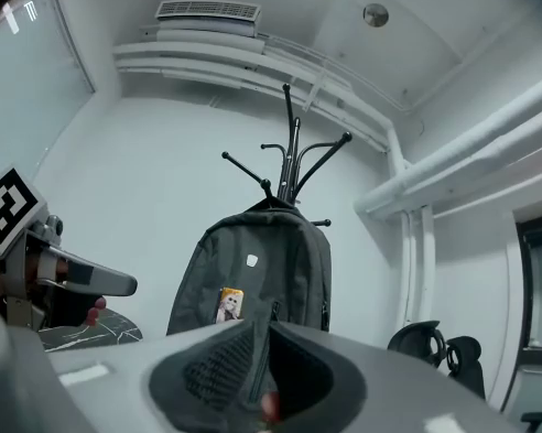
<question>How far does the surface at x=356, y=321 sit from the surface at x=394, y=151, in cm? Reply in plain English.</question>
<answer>The surface at x=356, y=321 lies at a distance from the surface at x=394, y=151 of about 146.4 centimetres.</answer>
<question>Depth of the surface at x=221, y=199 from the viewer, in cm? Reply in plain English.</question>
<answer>As far as I can tell, the surface at x=221, y=199 is 118.1 centimetres from the camera.</answer>
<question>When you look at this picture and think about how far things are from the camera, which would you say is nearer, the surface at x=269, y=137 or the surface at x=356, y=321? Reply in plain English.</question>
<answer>Comparing the surface at x=269, y=137 with the surface at x=356, y=321, the nearer to the camera is the surface at x=356, y=321.</answer>
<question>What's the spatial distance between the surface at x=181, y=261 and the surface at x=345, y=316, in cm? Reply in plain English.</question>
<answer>The real-world distance between the surface at x=181, y=261 and the surface at x=345, y=316 is approximately 131.8 centimetres.</answer>
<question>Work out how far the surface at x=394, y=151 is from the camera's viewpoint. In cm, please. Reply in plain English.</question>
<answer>The camera sees the surface at x=394, y=151 at a depth of 120.4 centimetres.</answer>
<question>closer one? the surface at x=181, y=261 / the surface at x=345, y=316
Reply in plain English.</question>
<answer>Of the surface at x=181, y=261 and the surface at x=345, y=316, the lower depth value goes to the surface at x=181, y=261.</answer>
